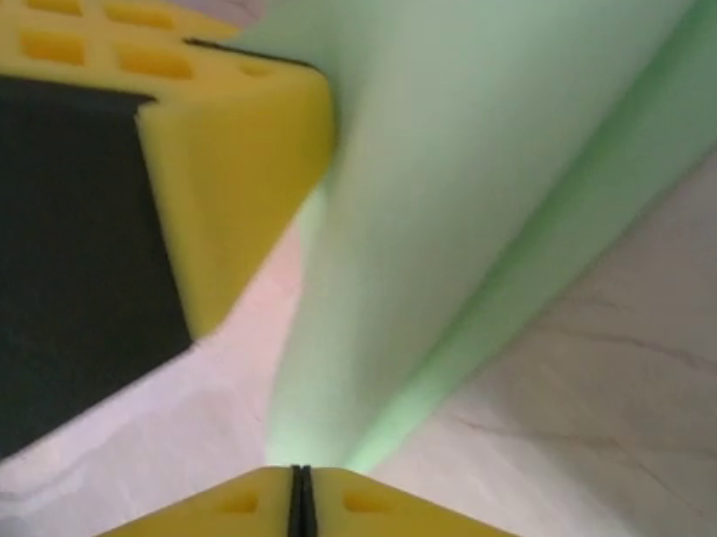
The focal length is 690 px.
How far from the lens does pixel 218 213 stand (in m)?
0.083

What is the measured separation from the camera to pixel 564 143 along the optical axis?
0.270ft

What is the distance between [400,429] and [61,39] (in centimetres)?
7.9

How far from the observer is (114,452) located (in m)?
0.204

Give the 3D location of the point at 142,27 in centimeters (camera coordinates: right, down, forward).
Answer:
(-3.0, -3.4, 9.1)

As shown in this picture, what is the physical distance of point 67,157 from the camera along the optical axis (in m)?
0.069

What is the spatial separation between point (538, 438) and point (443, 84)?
2.00 inches

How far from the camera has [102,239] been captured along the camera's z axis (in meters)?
0.077

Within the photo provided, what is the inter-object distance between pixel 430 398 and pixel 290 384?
0.032 metres

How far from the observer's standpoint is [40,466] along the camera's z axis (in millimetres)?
258

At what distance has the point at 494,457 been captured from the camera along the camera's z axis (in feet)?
0.348

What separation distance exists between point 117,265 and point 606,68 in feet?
0.196

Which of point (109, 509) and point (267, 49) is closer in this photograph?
point (267, 49)

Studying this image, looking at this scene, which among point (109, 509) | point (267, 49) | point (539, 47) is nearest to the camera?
point (539, 47)

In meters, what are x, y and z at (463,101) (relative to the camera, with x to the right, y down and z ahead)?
(0.013, -0.021, 0.087)

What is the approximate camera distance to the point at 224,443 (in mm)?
159

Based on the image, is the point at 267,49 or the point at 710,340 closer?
the point at 710,340

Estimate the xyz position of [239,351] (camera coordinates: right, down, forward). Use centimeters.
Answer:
(-2.5, 1.7, 14.4)

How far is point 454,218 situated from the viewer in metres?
0.094

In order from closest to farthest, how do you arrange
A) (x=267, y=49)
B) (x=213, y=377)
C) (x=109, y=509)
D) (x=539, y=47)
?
(x=539, y=47)
(x=267, y=49)
(x=213, y=377)
(x=109, y=509)

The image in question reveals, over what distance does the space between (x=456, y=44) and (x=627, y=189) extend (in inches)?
1.06

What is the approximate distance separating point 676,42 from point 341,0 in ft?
0.156

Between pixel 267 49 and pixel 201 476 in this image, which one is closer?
pixel 267 49
